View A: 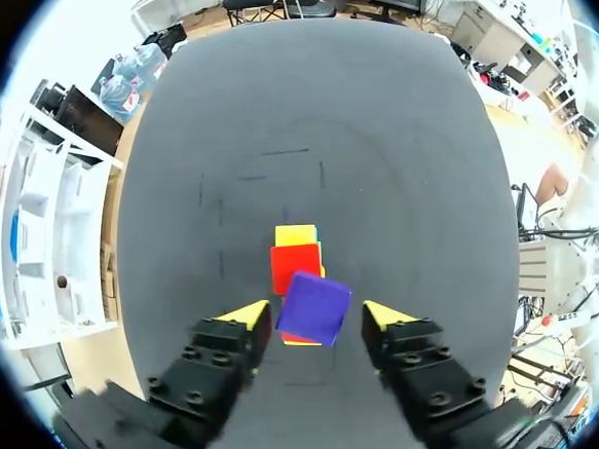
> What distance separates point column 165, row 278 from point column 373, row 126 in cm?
Roughly 36.0 cm.
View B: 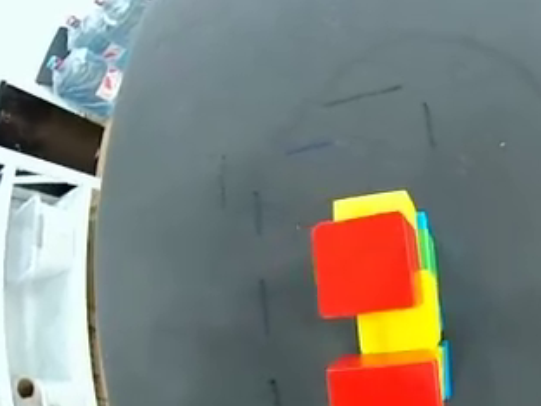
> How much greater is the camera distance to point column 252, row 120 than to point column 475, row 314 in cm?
Roughly 12.2 cm.
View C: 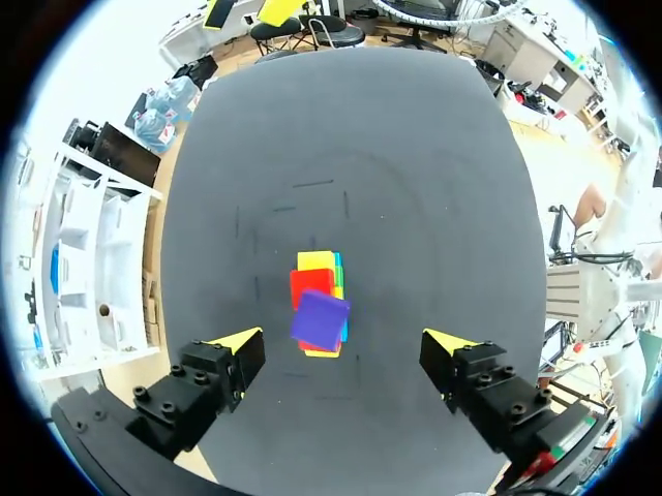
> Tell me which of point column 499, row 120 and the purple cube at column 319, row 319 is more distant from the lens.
Point column 499, row 120.
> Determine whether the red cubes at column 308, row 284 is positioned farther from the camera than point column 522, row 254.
No.
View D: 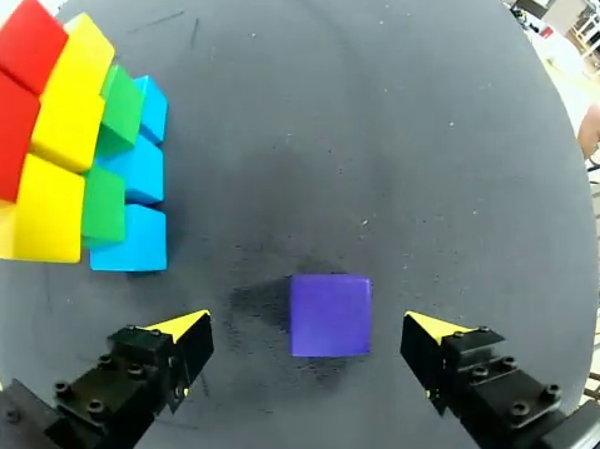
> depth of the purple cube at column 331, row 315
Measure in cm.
Roughly 8.7 cm.
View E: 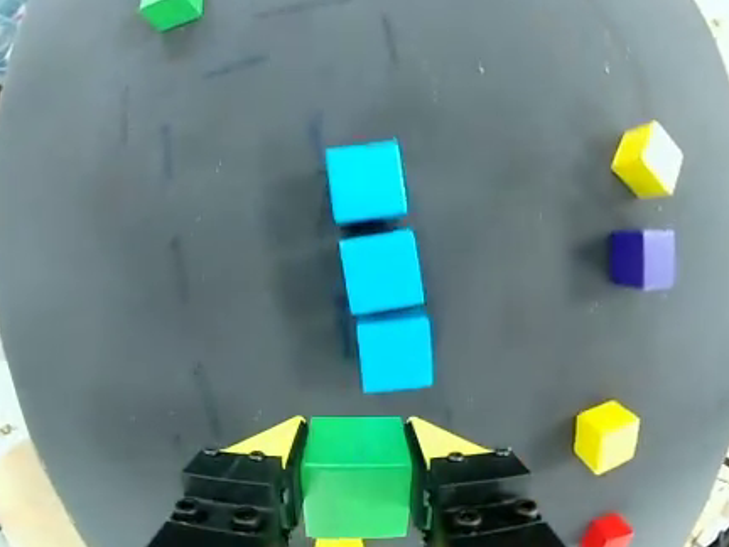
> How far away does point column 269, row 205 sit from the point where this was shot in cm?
Roughly 16.9 cm.
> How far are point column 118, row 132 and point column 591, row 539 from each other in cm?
Roughly 44.1 cm.
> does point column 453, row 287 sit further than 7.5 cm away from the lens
Yes.
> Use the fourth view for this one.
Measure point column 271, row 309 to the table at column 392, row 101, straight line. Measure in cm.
Roughly 13.2 cm.
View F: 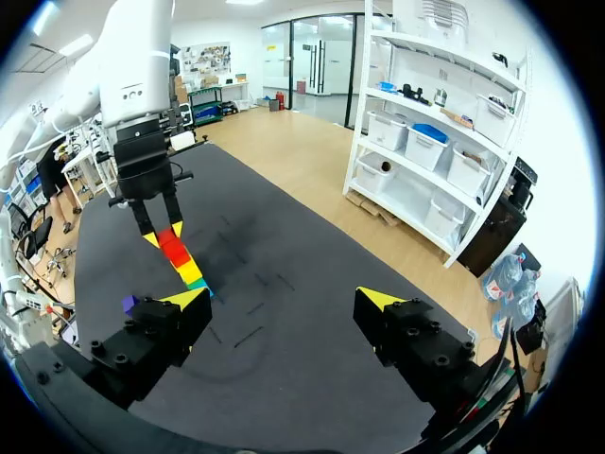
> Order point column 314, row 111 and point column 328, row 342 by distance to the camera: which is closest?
Point column 328, row 342.
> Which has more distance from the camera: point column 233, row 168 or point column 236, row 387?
Point column 233, row 168.
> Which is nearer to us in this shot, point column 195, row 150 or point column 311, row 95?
Point column 195, row 150.
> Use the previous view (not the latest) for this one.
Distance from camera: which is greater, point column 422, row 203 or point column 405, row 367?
Point column 422, row 203.
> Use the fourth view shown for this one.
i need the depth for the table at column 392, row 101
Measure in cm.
Roughly 13.6 cm.
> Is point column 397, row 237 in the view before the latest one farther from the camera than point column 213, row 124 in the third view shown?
No.
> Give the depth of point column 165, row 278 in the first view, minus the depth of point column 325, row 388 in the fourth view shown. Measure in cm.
14.1 cm.
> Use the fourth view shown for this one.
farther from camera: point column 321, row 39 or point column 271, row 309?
Point column 321, row 39.
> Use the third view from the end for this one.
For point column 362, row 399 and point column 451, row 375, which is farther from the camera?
Point column 362, row 399.
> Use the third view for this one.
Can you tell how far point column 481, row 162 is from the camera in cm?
Roughly 28.0 cm.
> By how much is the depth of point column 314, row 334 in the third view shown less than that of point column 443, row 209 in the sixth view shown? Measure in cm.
94.1 cm.
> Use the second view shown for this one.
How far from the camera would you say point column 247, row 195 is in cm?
Roughly 28.3 cm.
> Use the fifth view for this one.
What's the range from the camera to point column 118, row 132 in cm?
Roughly 16.6 cm.
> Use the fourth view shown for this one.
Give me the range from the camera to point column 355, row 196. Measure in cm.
Roughly 12.8 cm.
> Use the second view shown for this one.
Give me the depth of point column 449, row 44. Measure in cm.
Roughly 23.9 cm.
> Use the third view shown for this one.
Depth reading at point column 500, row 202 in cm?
Roughly 26.9 cm.
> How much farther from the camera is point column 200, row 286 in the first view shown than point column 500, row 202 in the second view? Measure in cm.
6.0 cm.
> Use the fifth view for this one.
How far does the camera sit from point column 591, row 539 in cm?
Roughly 17.6 cm.
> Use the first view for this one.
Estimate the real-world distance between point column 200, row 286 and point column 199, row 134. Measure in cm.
Roughly 22.1 cm.
